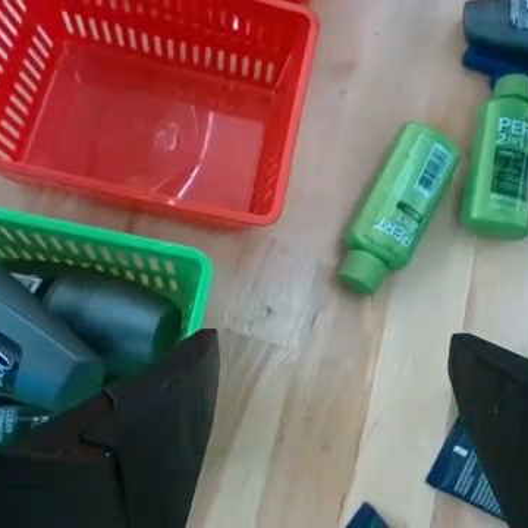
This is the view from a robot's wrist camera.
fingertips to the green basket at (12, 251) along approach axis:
0.105 metres
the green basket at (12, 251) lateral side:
left
